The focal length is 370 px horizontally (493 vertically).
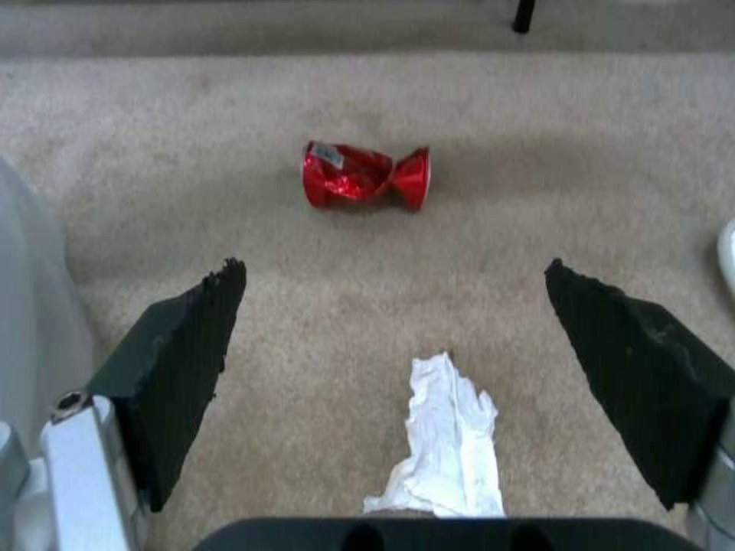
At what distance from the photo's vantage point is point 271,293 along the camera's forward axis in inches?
14.10

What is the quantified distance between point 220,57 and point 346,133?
251 millimetres

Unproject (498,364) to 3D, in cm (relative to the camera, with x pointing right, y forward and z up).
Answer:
(11.0, 31.8, -5.6)

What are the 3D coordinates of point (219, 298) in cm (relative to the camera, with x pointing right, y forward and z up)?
(-4.1, 10.2, -0.4)

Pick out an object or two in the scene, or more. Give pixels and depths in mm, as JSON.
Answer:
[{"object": "crushed can", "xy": [367, 175], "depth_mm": 382}, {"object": "crumpled tissue", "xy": [442, 440], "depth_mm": 275}]

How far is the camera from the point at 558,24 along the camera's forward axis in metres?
0.614

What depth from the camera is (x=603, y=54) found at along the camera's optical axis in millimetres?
569

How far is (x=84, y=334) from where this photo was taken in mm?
331

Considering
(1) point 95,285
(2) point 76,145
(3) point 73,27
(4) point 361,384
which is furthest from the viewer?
(3) point 73,27

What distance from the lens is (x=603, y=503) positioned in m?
0.265

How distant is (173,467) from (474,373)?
0.889ft

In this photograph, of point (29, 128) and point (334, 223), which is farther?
point (29, 128)

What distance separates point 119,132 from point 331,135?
281 mm

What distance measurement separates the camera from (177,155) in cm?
46.1

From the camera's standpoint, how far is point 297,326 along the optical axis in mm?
340

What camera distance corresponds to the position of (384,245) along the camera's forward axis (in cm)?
38.5

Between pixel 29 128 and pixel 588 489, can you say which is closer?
pixel 588 489

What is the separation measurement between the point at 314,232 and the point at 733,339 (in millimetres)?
392
